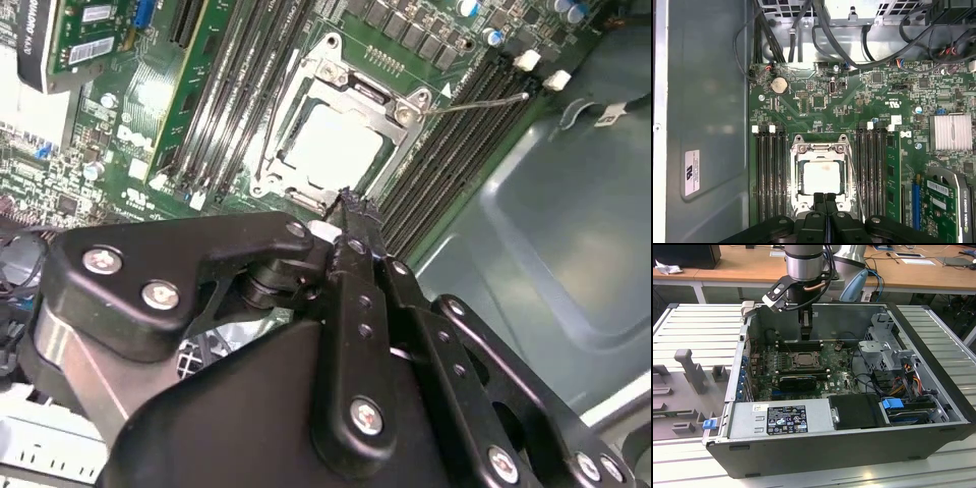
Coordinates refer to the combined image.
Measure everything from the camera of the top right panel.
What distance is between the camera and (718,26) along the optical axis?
0.596ft

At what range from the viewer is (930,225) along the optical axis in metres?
0.212

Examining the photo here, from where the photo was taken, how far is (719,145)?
183mm

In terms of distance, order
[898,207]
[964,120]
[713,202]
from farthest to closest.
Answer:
[964,120]
[898,207]
[713,202]

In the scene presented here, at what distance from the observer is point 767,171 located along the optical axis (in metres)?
0.248

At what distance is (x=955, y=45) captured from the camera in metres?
0.242

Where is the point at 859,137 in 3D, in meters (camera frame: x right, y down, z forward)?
(0.057, 0.017, 0.246)

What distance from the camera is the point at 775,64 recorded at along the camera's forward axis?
255 mm

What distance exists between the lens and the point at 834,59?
0.265m

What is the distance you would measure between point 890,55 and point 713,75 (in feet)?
0.651

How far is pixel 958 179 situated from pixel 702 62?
24.1 cm

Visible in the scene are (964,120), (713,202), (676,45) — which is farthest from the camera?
(964,120)

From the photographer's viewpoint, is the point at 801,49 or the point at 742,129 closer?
the point at 742,129

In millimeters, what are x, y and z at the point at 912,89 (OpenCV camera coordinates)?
(123, -43, 248)

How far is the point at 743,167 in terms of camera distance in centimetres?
23.9

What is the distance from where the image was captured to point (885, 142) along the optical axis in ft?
0.786

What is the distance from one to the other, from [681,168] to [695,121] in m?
0.035

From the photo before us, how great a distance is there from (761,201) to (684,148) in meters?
0.140

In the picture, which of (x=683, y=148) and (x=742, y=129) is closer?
(x=683, y=148)

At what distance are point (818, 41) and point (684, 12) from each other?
16.9 centimetres

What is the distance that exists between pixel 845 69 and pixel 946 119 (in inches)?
5.36

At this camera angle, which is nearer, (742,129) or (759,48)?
(742,129)

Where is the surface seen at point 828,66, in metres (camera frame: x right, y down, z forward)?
(0.019, -0.072, 0.253)
